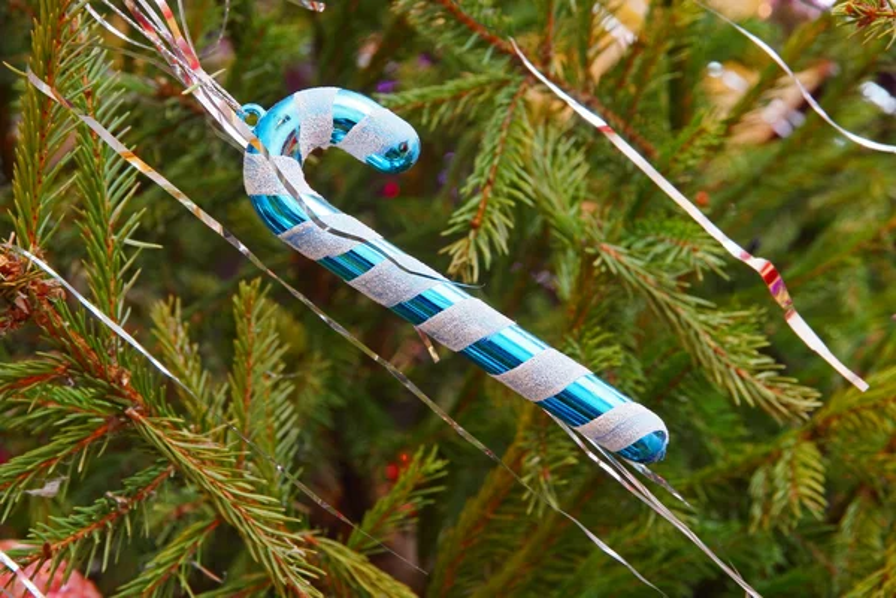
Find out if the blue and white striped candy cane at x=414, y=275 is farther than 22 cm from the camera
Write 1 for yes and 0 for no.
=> 1
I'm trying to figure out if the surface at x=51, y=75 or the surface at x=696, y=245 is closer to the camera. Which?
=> The surface at x=51, y=75.
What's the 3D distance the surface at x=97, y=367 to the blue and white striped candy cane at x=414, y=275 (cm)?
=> 7.7 cm.
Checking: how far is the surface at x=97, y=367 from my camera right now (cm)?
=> 30.9 cm.
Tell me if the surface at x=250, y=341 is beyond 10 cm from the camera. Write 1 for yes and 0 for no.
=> 1
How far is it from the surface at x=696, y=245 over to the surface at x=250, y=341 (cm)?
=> 12.6 cm.
